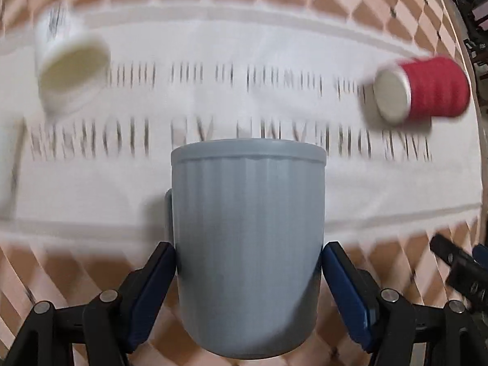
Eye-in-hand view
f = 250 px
Question: how wide the grey ribbed mug at (x=247, y=200) is?
[a] 12.4 cm [b] 6.0 cm
Answer: [b] 6.0 cm

Question: Distance of the grey ribbed mug at (x=247, y=200) from the lens?
[a] 4.3 cm [b] 16.2 cm [c] 31.5 cm [d] 8.3 cm
Answer: [d] 8.3 cm

